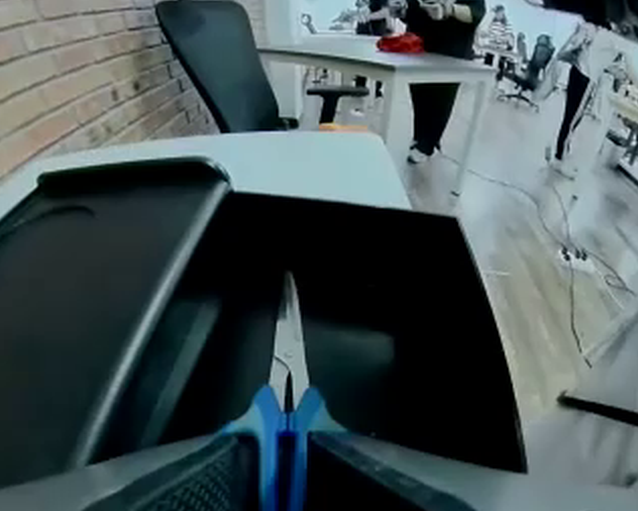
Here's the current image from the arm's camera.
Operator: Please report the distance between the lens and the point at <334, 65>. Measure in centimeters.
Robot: 134.6 centimeters
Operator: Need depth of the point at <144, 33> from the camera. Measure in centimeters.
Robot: 75.4 centimeters
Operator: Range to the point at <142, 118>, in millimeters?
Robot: 806 millimeters
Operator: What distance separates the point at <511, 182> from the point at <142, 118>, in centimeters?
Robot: 223.4 centimeters
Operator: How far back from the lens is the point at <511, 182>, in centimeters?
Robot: 200.1 centimeters
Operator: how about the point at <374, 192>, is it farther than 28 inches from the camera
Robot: No
